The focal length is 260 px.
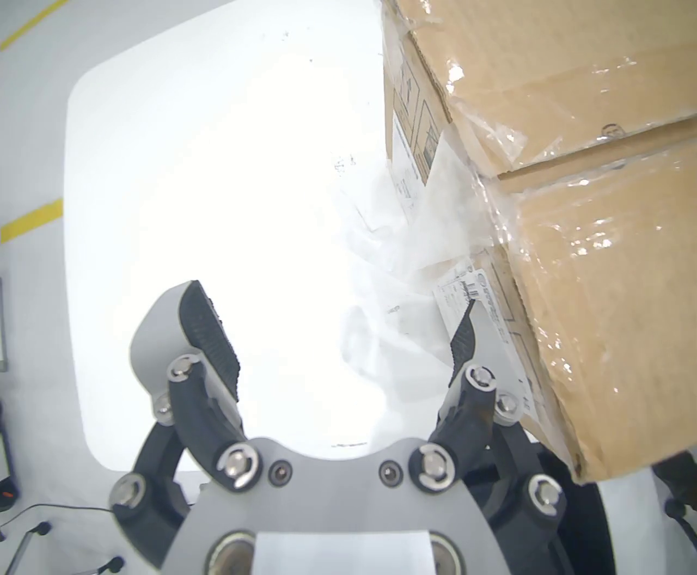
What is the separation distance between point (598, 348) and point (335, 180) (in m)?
0.26

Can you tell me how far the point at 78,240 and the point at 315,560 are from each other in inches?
18.97

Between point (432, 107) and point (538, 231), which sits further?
point (432, 107)

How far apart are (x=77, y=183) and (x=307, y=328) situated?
404mm

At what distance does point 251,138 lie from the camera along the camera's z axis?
304 millimetres

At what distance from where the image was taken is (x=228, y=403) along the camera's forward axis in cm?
8.7

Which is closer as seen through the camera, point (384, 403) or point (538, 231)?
point (538, 231)

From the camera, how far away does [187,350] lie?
87 millimetres

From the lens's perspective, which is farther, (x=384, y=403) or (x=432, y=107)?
(x=384, y=403)

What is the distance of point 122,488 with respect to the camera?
0.07 m

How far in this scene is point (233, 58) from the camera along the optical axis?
31.5cm

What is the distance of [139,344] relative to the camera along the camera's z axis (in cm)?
8.6

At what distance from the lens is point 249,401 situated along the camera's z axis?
28.8 centimetres

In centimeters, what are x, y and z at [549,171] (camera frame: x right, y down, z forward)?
(8.4, -4.7, 9.9)

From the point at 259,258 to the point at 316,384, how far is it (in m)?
0.15

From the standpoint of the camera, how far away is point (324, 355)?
0.909ft

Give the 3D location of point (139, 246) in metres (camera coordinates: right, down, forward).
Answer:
(-0.257, -0.055, 0.324)
